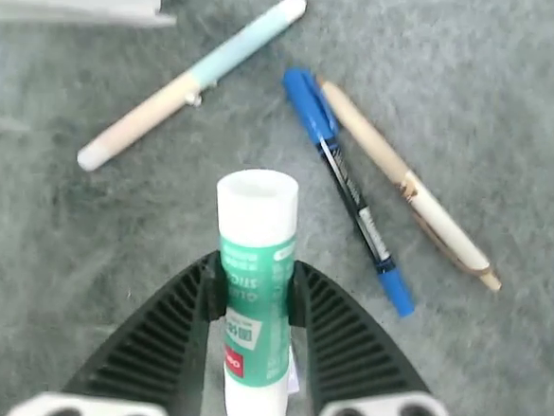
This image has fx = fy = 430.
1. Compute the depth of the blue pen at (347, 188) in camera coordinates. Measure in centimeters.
about 23 centimeters
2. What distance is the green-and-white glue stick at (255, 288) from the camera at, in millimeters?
about 119 millimeters
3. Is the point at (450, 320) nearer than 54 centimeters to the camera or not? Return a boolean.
true
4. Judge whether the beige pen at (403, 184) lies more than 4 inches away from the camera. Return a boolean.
true
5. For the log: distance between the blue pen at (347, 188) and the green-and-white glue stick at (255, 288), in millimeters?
about 122 millimeters
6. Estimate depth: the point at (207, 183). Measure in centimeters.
about 23 centimeters
